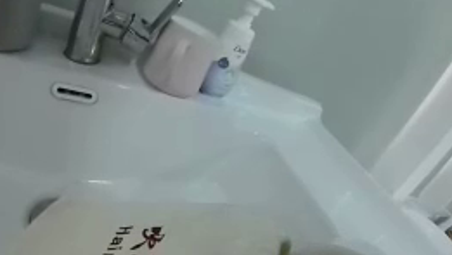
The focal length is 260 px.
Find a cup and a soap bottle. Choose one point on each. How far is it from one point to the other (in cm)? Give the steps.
Cup: at (180, 59), depth ≈ 32.2 cm
Soap bottle: at (238, 35), depth ≈ 37.2 cm
Difference across the image ≈ 8.9 cm
Depth difference = 37.2 - 32.2 = 5.0 cm
Total distance = √(difference across the image² + depth difference²) = √(8.9² + 5.0²) = 10.2 cm
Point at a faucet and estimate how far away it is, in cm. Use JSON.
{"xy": [104, 23], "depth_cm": 28.1}
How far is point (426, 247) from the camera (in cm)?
36.4
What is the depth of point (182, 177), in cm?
41.1
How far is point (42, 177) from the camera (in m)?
0.288
